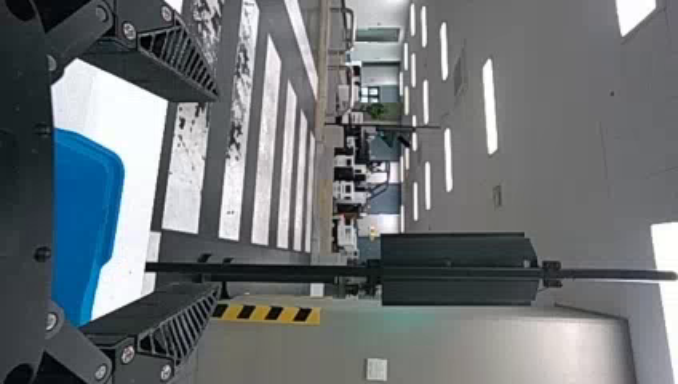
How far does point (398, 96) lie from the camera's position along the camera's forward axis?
10.04 meters

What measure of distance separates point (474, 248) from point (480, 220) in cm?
356.4

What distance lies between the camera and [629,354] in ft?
6.76

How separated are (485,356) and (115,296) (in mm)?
2194

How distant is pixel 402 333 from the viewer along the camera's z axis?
2.18 meters

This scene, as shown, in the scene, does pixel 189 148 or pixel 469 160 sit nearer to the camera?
pixel 189 148

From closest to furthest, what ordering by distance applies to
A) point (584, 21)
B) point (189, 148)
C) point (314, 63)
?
point (189, 148)
point (584, 21)
point (314, 63)

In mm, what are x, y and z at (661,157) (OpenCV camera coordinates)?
(1724, -179, 1876)

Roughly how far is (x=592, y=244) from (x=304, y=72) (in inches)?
182.80

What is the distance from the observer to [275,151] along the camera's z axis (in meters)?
4.04

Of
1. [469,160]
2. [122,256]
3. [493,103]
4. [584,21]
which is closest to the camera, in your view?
[122,256]

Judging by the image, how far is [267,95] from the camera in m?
3.67

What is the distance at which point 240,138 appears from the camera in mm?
2942

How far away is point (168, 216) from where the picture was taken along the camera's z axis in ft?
6.25

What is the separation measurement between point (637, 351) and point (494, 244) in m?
1.29

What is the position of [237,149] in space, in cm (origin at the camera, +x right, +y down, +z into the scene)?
(-89.2, -34.0, 289.2)

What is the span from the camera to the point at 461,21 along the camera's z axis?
6131 mm

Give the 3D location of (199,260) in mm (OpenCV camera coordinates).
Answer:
(-950, 455, 2261)

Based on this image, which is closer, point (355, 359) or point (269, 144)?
point (355, 359)

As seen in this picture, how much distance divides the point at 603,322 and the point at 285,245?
3440mm

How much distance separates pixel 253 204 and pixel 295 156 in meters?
1.91

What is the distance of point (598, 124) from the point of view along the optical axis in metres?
2.39

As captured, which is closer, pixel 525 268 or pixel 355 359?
pixel 525 268
